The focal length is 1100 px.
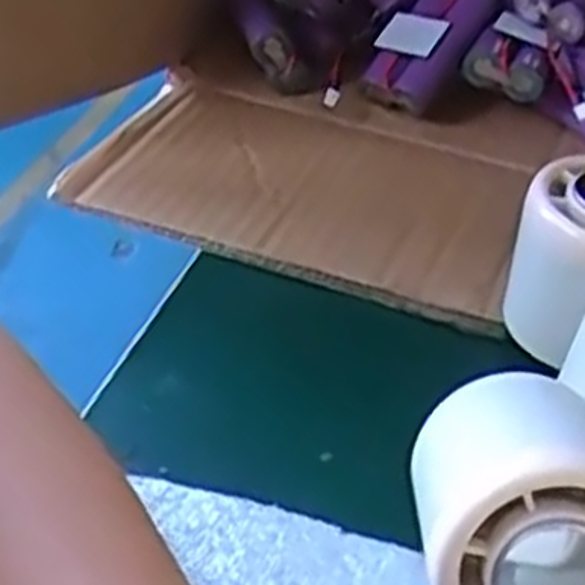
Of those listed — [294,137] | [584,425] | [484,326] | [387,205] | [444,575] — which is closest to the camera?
[444,575]

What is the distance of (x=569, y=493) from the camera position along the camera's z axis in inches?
9.89

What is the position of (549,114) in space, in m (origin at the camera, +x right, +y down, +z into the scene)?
(0.112, -0.078, 0.470)

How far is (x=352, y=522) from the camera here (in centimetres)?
30.4

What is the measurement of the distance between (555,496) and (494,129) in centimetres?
26.3

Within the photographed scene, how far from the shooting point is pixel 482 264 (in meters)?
0.397

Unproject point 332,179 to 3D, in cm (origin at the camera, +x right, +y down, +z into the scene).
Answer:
(1.6, -4.6, 44.3)

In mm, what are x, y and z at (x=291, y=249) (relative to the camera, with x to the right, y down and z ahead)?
(0, -16, 399)

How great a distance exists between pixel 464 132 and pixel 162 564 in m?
0.286

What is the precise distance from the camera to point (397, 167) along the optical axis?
45.3 centimetres

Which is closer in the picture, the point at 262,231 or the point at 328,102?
the point at 262,231

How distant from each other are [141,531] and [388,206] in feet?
0.676

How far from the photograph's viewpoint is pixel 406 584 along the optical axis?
0.949 ft

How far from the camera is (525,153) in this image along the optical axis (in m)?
0.463

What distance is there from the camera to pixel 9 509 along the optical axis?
239 mm

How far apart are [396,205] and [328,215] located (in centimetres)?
2.9

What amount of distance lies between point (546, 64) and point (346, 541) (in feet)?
0.822

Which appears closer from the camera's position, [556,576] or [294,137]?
[556,576]

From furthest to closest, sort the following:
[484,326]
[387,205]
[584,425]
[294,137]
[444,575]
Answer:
[294,137] → [387,205] → [484,326] → [584,425] → [444,575]

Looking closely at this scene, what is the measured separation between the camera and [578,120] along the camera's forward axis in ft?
1.493

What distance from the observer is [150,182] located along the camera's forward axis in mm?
431

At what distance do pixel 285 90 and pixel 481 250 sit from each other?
0.139 m

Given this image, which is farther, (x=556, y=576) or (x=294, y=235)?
(x=294, y=235)
